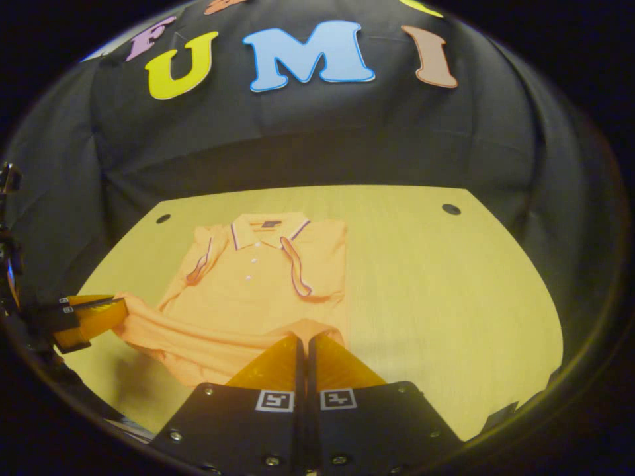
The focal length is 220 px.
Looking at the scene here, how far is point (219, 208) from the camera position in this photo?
543mm

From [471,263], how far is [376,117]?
473 millimetres

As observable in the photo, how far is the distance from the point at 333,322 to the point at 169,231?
48.7cm

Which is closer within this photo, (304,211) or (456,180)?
(304,211)

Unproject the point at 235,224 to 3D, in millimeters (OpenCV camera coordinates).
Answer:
(-183, -35, 446)

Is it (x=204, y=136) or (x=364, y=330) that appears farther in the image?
(x=204, y=136)

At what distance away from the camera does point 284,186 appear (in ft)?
2.083

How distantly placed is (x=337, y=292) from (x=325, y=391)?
216 mm

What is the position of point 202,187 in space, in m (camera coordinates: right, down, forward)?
(-0.403, -0.206, 0.648)

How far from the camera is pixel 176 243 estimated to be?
1.361 ft

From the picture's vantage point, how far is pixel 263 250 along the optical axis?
378 mm

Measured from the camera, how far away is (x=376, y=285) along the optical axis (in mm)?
300

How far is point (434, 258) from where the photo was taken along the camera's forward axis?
0.334 metres

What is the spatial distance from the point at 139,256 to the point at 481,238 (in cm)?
79.6

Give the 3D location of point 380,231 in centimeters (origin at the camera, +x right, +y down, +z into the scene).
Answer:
(12.5, -1.6, 41.1)

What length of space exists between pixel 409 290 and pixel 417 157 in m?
0.468

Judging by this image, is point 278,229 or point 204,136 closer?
point 278,229

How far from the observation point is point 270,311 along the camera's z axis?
10.64 inches

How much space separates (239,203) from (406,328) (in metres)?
0.524

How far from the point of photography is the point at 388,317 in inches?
10.01

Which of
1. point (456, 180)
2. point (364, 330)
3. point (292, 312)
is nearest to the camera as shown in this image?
point (364, 330)

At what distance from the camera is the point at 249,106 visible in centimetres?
47.8

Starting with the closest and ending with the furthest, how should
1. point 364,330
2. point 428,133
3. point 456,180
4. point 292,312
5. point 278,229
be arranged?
point 364,330, point 292,312, point 278,229, point 428,133, point 456,180
